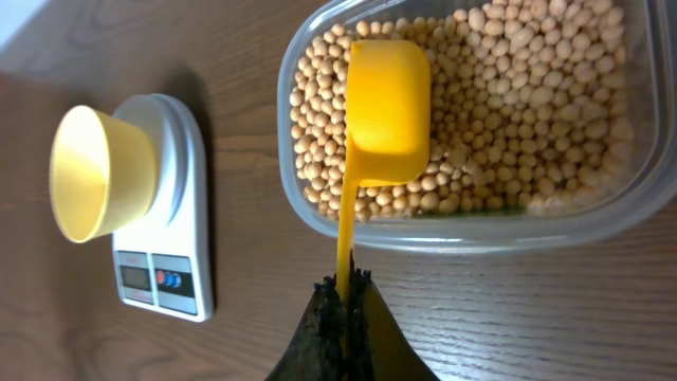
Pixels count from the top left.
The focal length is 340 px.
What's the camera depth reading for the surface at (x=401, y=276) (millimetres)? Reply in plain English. The surface at (x=401, y=276) is at a depth of 220 mm.
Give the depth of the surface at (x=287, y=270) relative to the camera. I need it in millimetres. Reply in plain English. The z-distance from the camera to the surface at (x=287, y=270) is 273 mm.
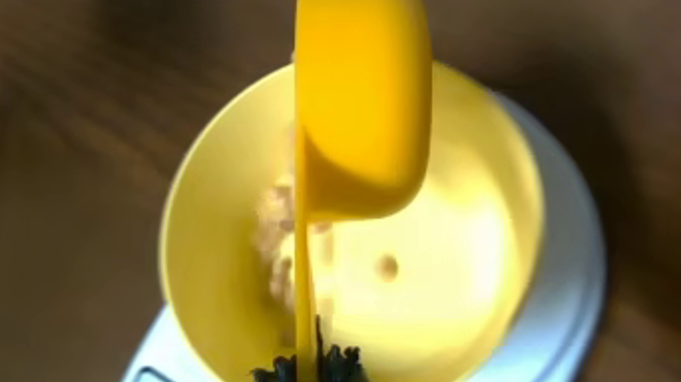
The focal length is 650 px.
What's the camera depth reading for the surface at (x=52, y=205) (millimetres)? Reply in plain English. The surface at (x=52, y=205) is at a depth of 333 mm.
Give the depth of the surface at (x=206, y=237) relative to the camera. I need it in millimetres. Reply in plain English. The z-distance from the camera to the surface at (x=206, y=237) is 224 mm.
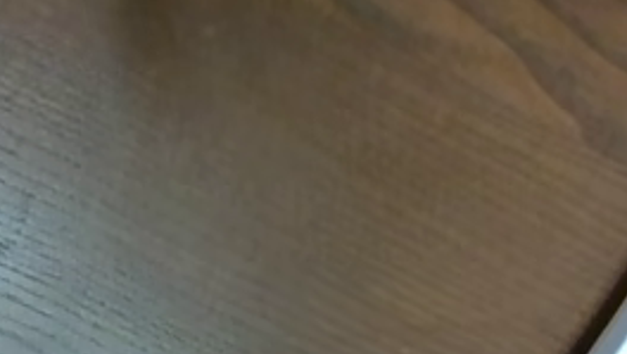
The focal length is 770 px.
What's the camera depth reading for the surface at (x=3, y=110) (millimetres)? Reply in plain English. The surface at (x=3, y=110) is at a depth of 213 mm.
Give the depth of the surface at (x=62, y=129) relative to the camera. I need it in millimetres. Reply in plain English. The z-distance from the camera to the surface at (x=62, y=129) is 218 mm.
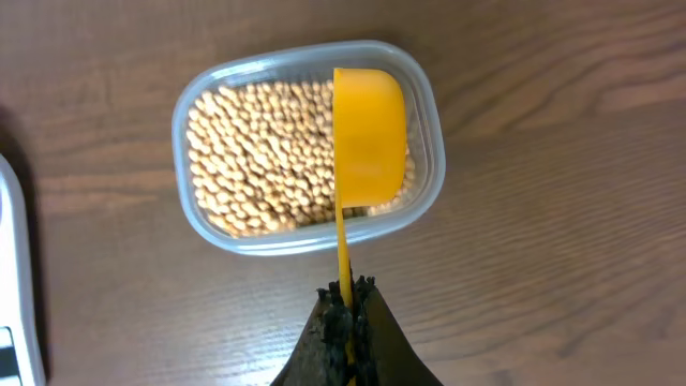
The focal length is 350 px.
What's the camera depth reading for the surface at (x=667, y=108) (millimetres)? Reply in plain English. The surface at (x=667, y=108) is at a depth of 283 mm.
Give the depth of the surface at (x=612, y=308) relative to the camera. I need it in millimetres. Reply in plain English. The z-distance from the camera to the surface at (x=612, y=308) is 268 mm.
